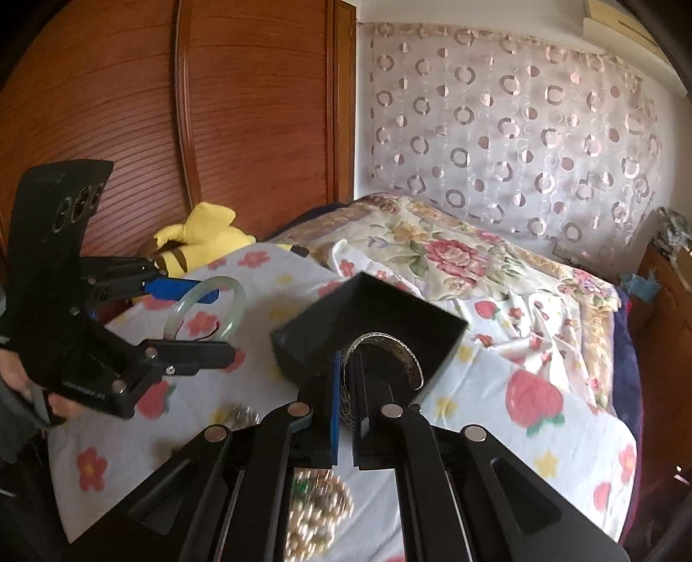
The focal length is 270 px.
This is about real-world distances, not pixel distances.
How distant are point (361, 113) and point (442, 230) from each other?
1440 millimetres

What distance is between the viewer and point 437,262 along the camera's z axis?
3.013 ft

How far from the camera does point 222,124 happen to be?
2.295 ft

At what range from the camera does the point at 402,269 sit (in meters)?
0.878

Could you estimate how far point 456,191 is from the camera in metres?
1.761

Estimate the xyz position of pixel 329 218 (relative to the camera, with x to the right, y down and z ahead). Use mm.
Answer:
(-66, -309, 1110)

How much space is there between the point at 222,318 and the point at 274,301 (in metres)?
0.072

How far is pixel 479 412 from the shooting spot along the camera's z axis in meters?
0.208

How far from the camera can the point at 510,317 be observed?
0.678m

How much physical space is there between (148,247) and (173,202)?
10.45 inches

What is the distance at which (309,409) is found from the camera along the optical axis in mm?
79

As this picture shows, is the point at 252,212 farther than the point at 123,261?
Yes

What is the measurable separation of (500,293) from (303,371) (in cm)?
79.9

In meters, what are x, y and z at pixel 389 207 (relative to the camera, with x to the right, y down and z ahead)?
(0.209, -0.398, 1.207)

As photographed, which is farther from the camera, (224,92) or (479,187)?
(479,187)

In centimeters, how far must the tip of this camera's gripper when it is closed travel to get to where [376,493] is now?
12.3

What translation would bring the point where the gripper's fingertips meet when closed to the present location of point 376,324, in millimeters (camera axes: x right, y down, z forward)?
(34, 0, 159)

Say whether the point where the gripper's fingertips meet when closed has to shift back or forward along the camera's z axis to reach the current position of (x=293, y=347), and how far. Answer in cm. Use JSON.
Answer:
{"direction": "forward", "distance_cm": 11.4}

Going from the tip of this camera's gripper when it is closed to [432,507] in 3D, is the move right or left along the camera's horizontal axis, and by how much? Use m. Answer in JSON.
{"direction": "right", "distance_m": 0.018}

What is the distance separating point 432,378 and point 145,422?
27.3 cm

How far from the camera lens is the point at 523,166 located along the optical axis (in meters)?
1.343

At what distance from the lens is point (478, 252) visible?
3.263 feet

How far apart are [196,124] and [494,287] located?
112.0 cm

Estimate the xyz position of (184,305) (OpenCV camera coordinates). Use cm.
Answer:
(-12.6, 1.1, 18.2)

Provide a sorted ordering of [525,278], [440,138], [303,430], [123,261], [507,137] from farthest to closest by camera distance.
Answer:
[440,138] > [507,137] > [525,278] > [123,261] > [303,430]

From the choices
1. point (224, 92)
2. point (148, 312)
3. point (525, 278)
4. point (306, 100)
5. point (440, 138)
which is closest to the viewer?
point (148, 312)

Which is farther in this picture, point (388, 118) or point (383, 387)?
point (388, 118)
